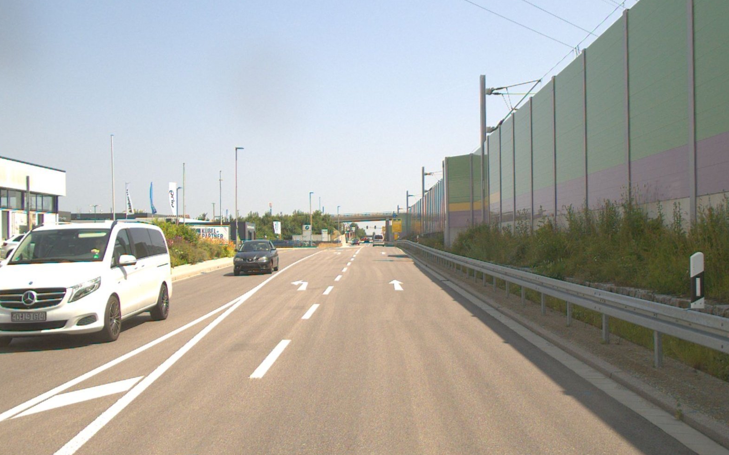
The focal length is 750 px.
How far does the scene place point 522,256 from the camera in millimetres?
24900

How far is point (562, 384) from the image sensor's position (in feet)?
26.3

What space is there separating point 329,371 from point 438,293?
12.4 m

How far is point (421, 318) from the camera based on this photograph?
47.5ft

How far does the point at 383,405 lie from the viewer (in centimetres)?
702

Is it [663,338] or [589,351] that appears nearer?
[663,338]

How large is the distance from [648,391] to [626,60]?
1265cm

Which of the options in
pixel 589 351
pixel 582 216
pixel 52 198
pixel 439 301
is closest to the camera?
pixel 589 351

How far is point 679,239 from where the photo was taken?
13.6 meters

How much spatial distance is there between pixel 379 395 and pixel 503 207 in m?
29.9

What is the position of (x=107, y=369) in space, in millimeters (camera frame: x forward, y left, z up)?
(9344, 3155, -1663)

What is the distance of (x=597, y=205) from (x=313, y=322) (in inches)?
409

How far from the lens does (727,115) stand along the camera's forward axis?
517 inches

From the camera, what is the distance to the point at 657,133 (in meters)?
16.4

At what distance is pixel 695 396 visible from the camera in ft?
23.1

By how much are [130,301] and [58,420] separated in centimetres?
621

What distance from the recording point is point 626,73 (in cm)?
1817

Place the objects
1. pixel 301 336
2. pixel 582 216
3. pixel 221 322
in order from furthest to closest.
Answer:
1. pixel 582 216
2. pixel 221 322
3. pixel 301 336

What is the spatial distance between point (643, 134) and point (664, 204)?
6.64 ft

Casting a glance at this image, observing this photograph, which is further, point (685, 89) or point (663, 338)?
point (685, 89)

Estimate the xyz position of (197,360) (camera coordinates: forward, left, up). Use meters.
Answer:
(9.66, 2.13, -1.62)

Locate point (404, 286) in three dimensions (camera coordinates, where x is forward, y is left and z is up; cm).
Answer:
(2345, -124, -176)

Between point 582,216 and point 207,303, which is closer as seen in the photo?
point 207,303
